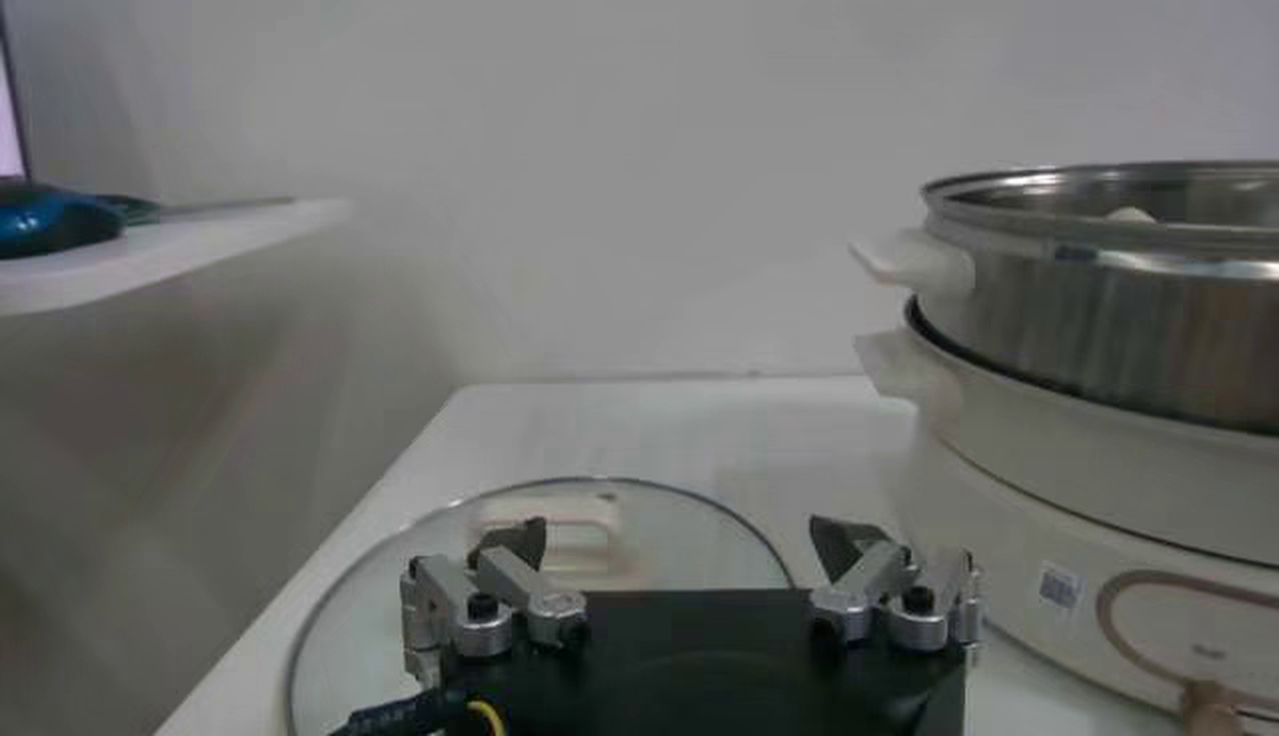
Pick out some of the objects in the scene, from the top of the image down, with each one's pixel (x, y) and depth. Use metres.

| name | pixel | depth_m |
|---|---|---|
| blue computer mouse | [34, 219] | 0.353 |
| white shelf | [140, 257] | 0.352 |
| stainless steel steamer pot | [1148, 287] | 0.241 |
| glass pot lid | [602, 533] | 0.363 |
| white electric cooker | [1136, 553] | 0.273 |

